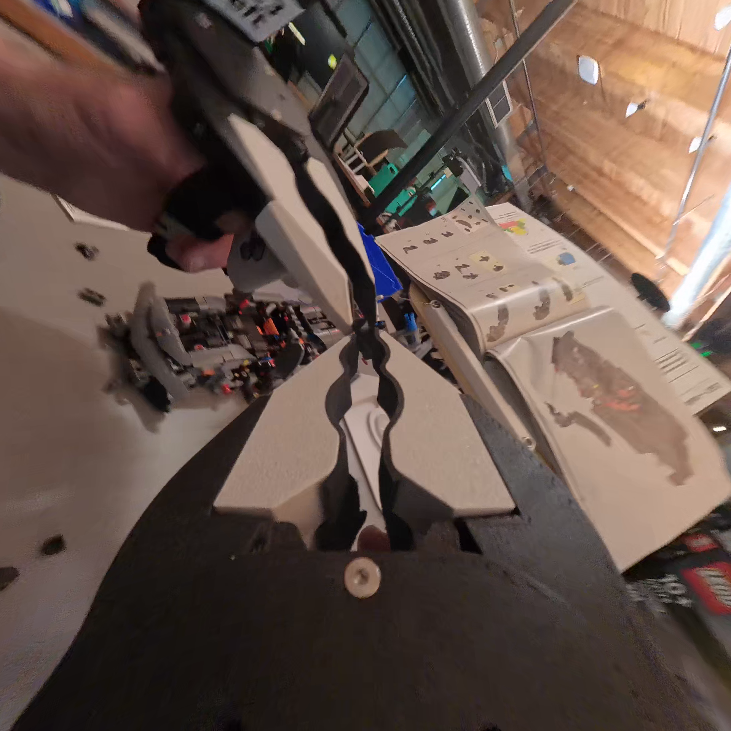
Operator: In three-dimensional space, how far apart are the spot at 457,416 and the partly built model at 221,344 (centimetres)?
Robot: Measured point to point, the spot at 457,416 and the partly built model at 221,344 are 24.9 cm apart.
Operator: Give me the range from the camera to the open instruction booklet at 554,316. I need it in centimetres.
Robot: The camera's distance to the open instruction booklet at 554,316 comes out to 39.0 cm.
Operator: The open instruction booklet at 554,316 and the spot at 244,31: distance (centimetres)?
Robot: The distance from the open instruction booklet at 554,316 to the spot at 244,31 is 39.7 cm.
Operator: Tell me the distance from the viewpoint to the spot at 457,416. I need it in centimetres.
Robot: Measured from the camera, the spot at 457,416 is 8.7 cm away.
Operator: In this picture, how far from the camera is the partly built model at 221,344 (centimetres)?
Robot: The image puts the partly built model at 221,344 at a depth of 27.8 cm.
